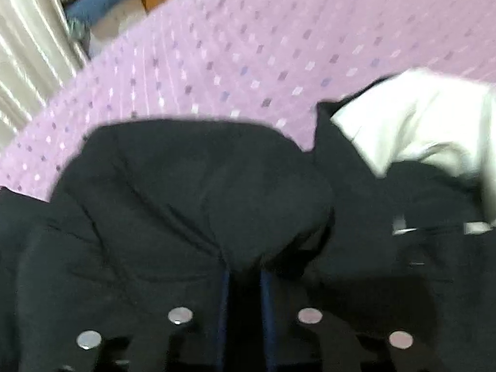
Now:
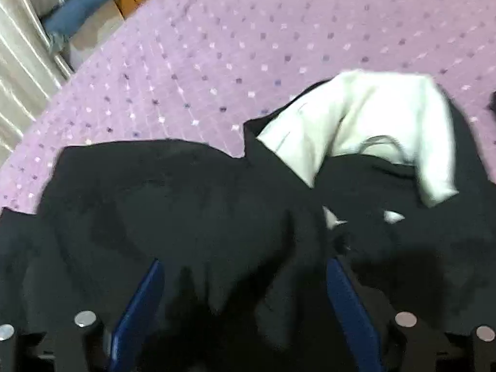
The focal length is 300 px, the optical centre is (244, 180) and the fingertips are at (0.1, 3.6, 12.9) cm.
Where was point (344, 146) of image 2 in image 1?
[407, 151]
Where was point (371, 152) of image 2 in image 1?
[430, 162]
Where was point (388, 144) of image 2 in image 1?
[449, 154]
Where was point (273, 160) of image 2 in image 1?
[350, 151]
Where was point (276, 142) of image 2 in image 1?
[352, 132]
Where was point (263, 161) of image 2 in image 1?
[338, 152]
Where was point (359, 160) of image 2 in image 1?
[419, 168]
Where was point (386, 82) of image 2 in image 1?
[451, 86]
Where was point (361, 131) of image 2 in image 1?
[422, 138]
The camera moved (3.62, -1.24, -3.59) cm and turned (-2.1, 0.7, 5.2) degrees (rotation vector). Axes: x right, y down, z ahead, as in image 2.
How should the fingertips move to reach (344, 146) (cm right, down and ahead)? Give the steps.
Same point in image 1: (407, 151)
Lens distortion: too large to triangulate
Estimated depth ≈ 23.7 cm
Right of the camera ≈ 8.3 cm
Down from the camera ≈ -2.9 cm
Offset = (right, down, depth) − fingertips = (8.3, -2.9, 23.7) − (0.1, 3.6, 12.9) = (8.2, -6.5, 10.8) cm
Is that point where the fingertips would close? no
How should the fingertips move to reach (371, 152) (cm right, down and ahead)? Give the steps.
Same point in image 1: (430, 162)
Lens distortion: too large to triangulate
Estimated depth ≈ 23.0 cm
Right of the camera ≈ 10.5 cm
Down from the camera ≈ -2.3 cm
Offset = (right, down, depth) − fingertips = (10.5, -2.3, 23.0) − (0.1, 3.6, 12.9) = (10.4, -5.9, 10.1) cm
Is that point where the fingertips would close? no
